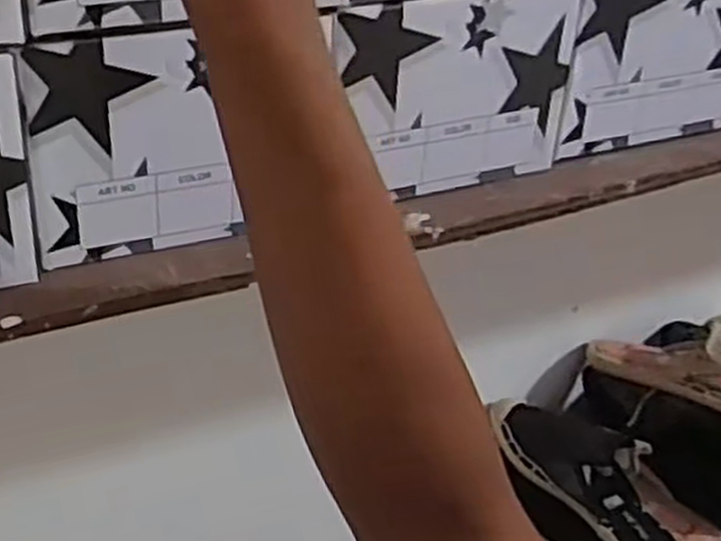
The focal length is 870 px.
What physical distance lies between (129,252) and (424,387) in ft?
0.526

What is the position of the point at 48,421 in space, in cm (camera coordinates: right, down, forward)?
(-58.1, 28.0, 153.2)

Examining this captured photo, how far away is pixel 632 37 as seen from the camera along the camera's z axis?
1.713 feet

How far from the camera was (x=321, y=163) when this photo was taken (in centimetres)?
29.8

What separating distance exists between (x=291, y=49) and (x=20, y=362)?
54.91 inches

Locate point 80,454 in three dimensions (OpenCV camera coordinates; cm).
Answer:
(-52.4, 34.4, 154.3)

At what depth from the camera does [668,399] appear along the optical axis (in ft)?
3.393

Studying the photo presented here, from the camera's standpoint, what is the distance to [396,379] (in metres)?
0.329

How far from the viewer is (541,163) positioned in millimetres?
520

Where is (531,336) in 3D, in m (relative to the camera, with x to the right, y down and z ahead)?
(0.235, 0.099, 1.290)

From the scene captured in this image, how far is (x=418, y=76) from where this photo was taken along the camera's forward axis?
1.491 ft

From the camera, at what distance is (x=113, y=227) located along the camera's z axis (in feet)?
1.291

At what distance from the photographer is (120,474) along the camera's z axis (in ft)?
5.113

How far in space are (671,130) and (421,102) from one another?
0.188m

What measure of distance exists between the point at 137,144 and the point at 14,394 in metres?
1.290

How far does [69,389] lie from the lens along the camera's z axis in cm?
155.2
